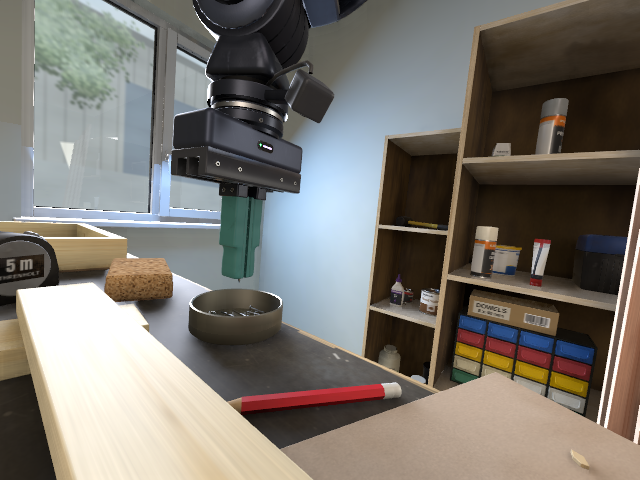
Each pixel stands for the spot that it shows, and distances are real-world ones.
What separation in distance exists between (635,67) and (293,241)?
77.65 inches

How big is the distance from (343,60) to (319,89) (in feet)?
7.082

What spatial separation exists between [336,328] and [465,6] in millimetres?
2117

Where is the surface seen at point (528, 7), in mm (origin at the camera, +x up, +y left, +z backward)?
(1140, -1022, -1349)

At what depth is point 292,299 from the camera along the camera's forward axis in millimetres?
2288

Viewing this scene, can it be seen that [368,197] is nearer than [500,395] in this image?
No

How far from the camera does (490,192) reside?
127.1 cm

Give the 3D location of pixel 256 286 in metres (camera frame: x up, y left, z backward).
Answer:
(-0.424, 0.579, -2.510)

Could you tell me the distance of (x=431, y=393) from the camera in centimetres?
18.3

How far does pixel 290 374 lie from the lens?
19.0cm

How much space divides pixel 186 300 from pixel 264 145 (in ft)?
0.665

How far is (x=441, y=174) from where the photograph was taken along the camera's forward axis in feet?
5.175

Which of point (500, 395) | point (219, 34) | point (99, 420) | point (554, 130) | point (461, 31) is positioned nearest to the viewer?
point (99, 420)

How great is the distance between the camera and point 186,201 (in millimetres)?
3674

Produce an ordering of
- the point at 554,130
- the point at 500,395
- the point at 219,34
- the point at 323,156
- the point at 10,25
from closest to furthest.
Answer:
1. the point at 500,395
2. the point at 219,34
3. the point at 554,130
4. the point at 10,25
5. the point at 323,156

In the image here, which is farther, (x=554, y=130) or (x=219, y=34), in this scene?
(x=554, y=130)

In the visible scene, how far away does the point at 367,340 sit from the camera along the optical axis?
1.483 meters

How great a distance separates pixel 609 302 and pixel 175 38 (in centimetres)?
247.6

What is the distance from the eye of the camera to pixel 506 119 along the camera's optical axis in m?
1.232

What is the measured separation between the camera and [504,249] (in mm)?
1025

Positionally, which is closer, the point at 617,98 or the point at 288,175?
the point at 288,175

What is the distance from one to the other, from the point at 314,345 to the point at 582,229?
1.356 meters

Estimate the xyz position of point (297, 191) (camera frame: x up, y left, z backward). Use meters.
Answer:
(0.050, 0.023, -0.283)
